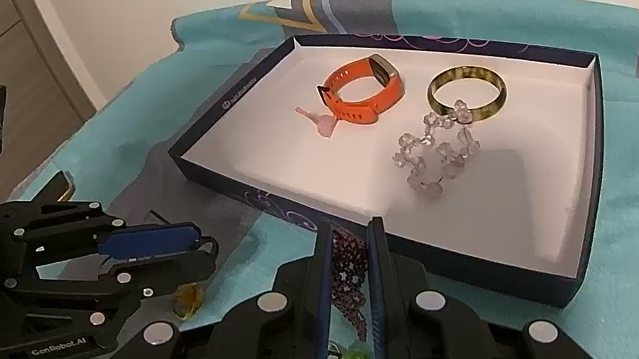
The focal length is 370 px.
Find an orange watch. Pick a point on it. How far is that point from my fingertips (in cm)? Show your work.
Where the fingertips would meet: at (350, 242), depth: about 12.9 cm
Orange watch: at (362, 112), depth: about 27.4 cm
Ahead = object depth - fingertip depth = 27.4 - 12.9 = 14.5 cm
Right of the fingertips: about 1.1 cm
Down from the fingertips: about -5.8 cm
Straight-line distance = sqrt(ahead^2 + right^2 + down^2) = sqrt(14.5^2 + 1.1^2 + (-5.8)^2) = 15.7 cm
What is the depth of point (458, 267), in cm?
16.2
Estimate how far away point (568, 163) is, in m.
0.203
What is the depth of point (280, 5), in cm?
45.2
